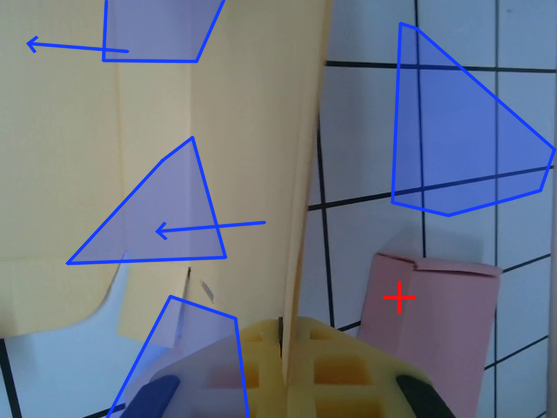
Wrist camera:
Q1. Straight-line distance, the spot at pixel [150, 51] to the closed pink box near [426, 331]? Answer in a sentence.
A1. The distance of the spot at pixel [150, 51] from the closed pink box near [426, 331] is about 25.8 cm.

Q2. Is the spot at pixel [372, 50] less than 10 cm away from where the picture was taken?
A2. no

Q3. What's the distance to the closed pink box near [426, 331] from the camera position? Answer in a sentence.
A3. The closed pink box near [426, 331] is at a depth of 25.1 cm.

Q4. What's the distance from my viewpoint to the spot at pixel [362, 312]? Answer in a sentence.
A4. Along the camera's viewing axis, the spot at pixel [362, 312] is 27.7 cm out.

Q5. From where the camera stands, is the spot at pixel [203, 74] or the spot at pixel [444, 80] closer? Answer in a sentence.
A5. From the camera's viewpoint, the closer of the spot at pixel [203, 74] and the spot at pixel [444, 80] is the spot at pixel [203, 74].

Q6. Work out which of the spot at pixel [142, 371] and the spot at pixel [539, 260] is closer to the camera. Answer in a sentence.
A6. Measured from the camera, the closer of the spot at pixel [142, 371] and the spot at pixel [539, 260] is the spot at pixel [142, 371].

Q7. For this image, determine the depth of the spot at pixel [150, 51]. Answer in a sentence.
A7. Along the camera's viewing axis, the spot at pixel [150, 51] is 18.5 cm out.

